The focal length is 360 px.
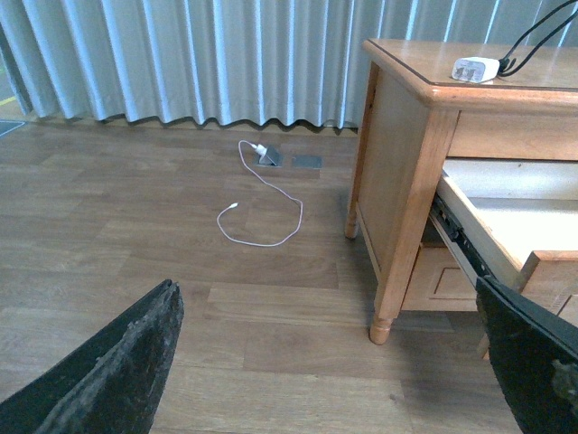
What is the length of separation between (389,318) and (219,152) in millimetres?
1091

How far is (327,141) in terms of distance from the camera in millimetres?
1651

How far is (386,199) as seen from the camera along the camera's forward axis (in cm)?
64.7

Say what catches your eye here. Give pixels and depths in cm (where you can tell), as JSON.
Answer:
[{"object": "curtain", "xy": [200, 54], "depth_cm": 156.9}, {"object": "floor", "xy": [136, 235], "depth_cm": 101.6}, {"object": "white cable", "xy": [272, 245]}]

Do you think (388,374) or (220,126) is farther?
(220,126)

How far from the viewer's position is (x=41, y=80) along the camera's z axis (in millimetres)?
1660

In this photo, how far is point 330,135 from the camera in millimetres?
1717

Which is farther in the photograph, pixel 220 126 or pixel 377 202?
pixel 220 126

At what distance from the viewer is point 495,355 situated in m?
0.089

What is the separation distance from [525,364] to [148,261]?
0.946 m

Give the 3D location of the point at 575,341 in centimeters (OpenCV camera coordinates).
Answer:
(5.8, 2.4, 7.2)

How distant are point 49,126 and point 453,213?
1.952 meters

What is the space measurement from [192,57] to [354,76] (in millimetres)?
723

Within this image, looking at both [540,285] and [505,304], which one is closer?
[505,304]

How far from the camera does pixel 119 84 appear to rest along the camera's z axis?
1626 mm

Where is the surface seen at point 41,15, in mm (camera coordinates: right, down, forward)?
(-1023, -853, 1483)

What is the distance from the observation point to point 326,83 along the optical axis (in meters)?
1.674

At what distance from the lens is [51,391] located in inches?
2.43
